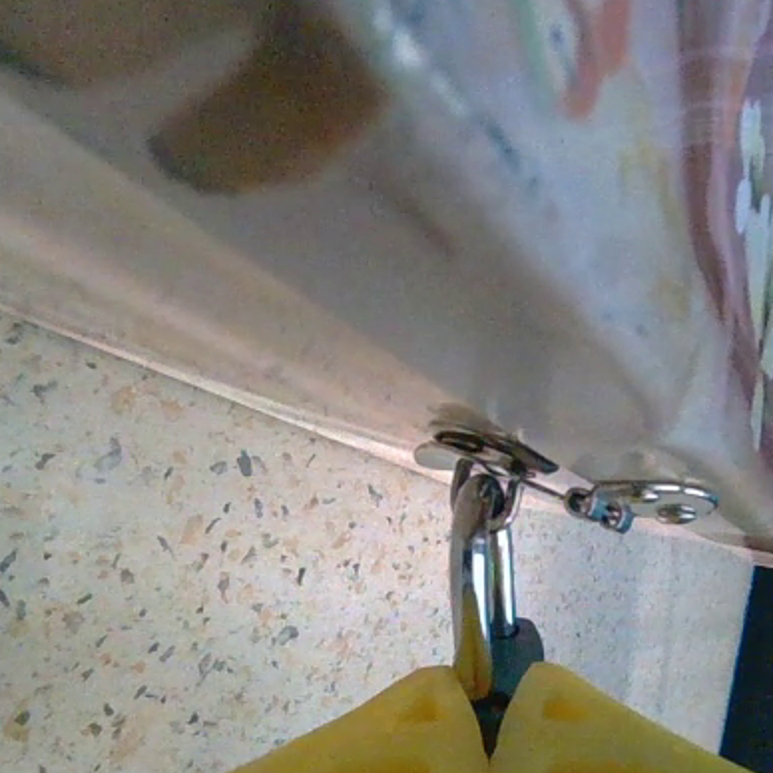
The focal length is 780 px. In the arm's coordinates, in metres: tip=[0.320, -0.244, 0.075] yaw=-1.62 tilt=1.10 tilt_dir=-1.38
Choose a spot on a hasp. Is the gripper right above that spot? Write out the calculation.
Hasp: at (481, 447)
Where the gripper would land: (137, 598)
Error right in the image ≈ 0.004 m
Error up in the image ≈ 0.031 m
Image right, in the arm's axes = (cos(yaw), sin(yaw)) = (cos(-1.62), sin(-1.62)) = (-0.049, -0.999)
Image up, in the arm's axes = (-sin(yaw), cos(yaw)) = (0.999, -0.049)
Move = error right × image right + error up × image up = 0.004 × (-0.049, -0.999) + 0.031 × (0.999, -0.049) = (0.031, -0.006) m
Goal = tip + move = (0.320, -0.244) + (0.031, -0.006) = (0.351, -0.250) m
Length of the move = √(0.031² + (-0.006)²) = 0.032 m
Lined up (within 0.02 m)? 0.032 ≥ 0.02, so no
